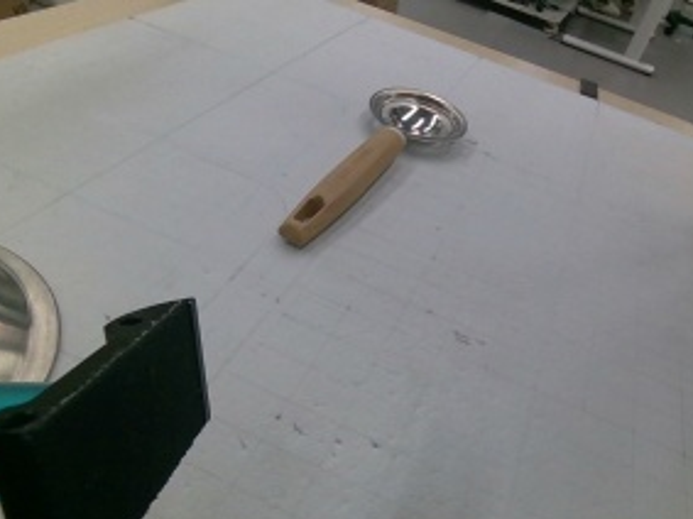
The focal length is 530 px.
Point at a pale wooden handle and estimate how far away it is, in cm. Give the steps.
Position in the image: (344, 187)
Endpoints: (329, 172), (357, 200)
Span in the image = √((357 - 329)² + (200 - 172)²) = 40 px
Physical span ≈ 2.2 cm
Distance = focal length × physical span / span in the image = 530 × 2.2 / 40 = 29.1 cm
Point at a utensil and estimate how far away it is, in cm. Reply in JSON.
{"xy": [419, 118], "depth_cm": 38.9}
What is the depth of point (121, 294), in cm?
23.3
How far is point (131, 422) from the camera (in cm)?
7.3
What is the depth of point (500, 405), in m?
0.24
